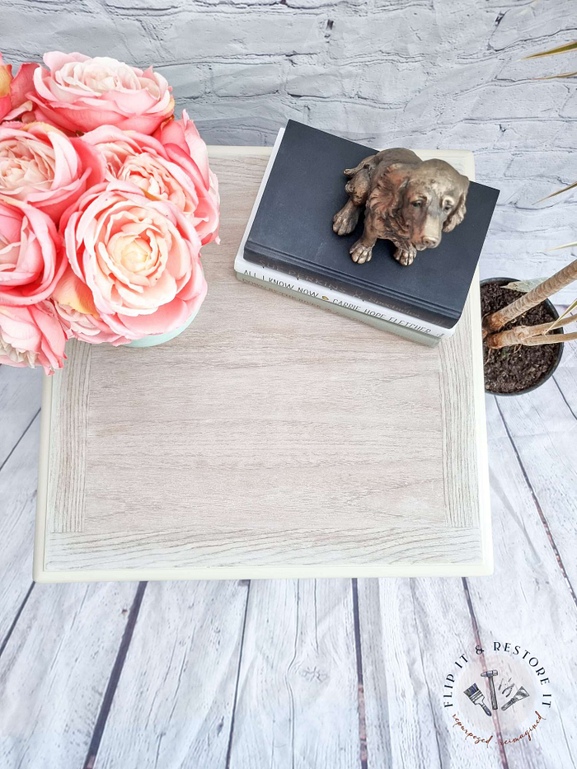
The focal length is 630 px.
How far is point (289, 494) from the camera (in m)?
0.663
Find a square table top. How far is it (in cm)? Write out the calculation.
Position in the image: (265, 441)
Opposite edges: (40, 447), (482, 431)
Size in pixels = √((482 - 40)² + (447 - 431)²) = 442 px
Actual size ≈ 46.9 cm
Depth = focal length · actual size / size in pixels = 630 · 46.9 / 442 = 66.8 cm
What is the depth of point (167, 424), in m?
0.670
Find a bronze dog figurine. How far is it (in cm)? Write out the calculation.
Position in the image: (401, 203)
Opposite edges: (334, 220), (467, 185)
Size in pixels = √((467 - 334)² + (220 - 185)²) = 138 px
Actual size ≈ 12.2 cm
Depth = focal length · actual size / size in pixels = 630 · 12.2 / 138 = 55.7 cm
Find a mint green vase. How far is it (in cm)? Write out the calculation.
Position in the image: (161, 336)
Opposite edges: (123, 346), (199, 308)
Size in pixels = √((199 - 123)² + (346 - 308)²) = 85 px
Actual size ≈ 8.9 cm
Depth = focal length · actual size / size in pixels = 630 · 8.9 / 85 = 66.0 cm
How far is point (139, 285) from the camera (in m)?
0.507
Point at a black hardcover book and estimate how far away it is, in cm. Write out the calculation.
Position in the image: (328, 254)
Opposite edges: (266, 189), (469, 286)
Size in pixels = √((469 - 266)² + (286 - 189)²) = 225 px
Actual size ≈ 22.5 cm
Depth = focal length · actual size / size in pixels = 630 · 22.5 / 225 = 63.0 cm
